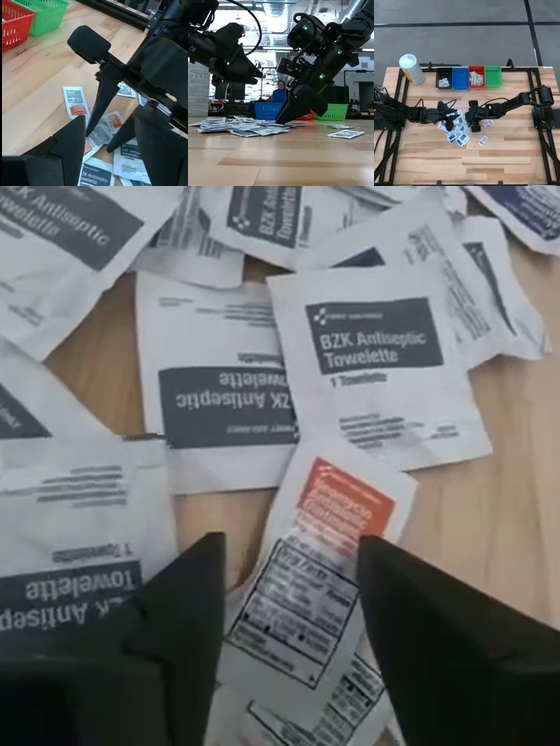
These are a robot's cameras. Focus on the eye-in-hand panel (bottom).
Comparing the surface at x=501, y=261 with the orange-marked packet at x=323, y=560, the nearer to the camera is the orange-marked packet at x=323, y=560.
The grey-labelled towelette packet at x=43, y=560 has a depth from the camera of 99 millimeters.
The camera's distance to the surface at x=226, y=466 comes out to 117 millimeters.
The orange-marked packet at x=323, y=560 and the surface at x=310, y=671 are 24 millimeters apart.
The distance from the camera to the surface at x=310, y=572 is 116 millimeters.
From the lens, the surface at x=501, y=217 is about 176 millimeters away.
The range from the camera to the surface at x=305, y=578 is 116 millimeters.
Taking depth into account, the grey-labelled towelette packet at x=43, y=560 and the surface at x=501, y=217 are 177 millimeters apart.
